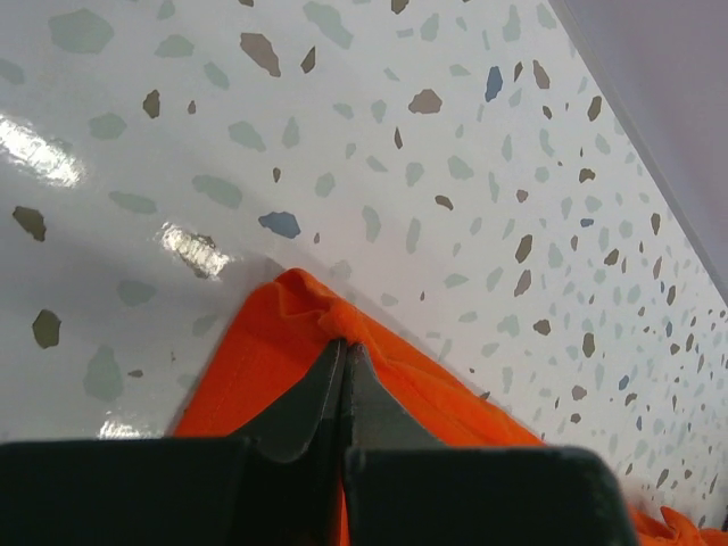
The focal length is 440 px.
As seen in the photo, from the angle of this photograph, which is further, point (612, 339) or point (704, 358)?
point (704, 358)

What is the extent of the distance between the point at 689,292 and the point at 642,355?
9.5 centimetres

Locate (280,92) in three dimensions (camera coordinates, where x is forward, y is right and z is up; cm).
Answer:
(19.3, -4.0, 8.0)

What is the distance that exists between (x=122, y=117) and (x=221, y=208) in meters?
0.05

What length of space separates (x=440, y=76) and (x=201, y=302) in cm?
16.9

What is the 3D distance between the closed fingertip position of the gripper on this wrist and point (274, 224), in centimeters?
7.7

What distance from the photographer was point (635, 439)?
0.40 m

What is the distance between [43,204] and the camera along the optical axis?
153 mm

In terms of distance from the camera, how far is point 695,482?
1.594 feet

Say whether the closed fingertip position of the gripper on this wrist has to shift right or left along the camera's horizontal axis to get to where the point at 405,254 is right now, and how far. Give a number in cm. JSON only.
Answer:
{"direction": "right", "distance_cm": 2.6}

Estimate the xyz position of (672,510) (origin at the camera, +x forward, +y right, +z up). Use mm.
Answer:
(440, 303, -234)

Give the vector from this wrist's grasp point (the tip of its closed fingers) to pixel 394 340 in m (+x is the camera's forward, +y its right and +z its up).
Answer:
(0.081, 0.020, -0.009)

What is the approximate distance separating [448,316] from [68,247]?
18.8 cm

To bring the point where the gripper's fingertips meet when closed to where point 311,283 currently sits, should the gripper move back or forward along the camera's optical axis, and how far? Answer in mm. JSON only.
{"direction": "forward", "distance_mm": 45}

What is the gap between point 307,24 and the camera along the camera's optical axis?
0.20 metres

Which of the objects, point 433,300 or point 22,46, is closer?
point 22,46

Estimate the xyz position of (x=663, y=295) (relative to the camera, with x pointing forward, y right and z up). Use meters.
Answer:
(0.397, 0.265, -0.017)

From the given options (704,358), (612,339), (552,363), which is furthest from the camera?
(704,358)

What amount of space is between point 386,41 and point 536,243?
0.16 metres

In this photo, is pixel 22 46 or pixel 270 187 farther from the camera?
pixel 270 187

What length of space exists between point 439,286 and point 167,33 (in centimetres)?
17.5

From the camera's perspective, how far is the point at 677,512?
441 mm

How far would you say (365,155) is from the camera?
219 mm

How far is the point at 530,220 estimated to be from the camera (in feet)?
0.95

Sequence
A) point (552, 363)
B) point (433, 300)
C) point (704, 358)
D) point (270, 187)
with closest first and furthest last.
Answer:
point (270, 187) < point (433, 300) < point (552, 363) < point (704, 358)

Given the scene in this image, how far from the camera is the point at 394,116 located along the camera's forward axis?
0.23m

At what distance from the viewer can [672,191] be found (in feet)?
1.25
